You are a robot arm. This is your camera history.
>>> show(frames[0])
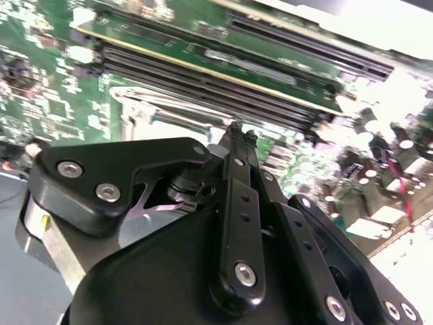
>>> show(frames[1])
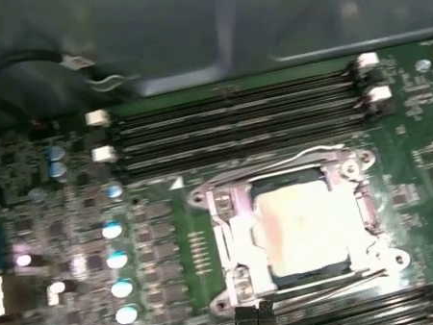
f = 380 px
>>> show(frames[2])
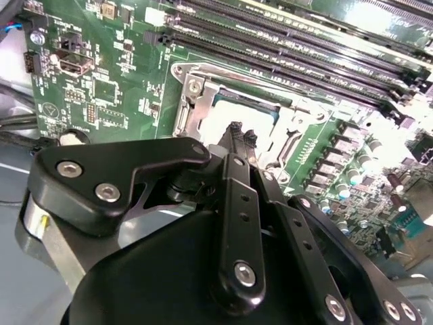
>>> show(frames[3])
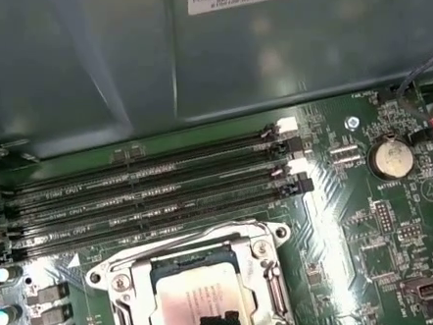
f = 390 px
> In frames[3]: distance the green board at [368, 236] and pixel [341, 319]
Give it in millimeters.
approximately 44 mm
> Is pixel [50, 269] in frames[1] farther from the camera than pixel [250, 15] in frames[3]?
yes
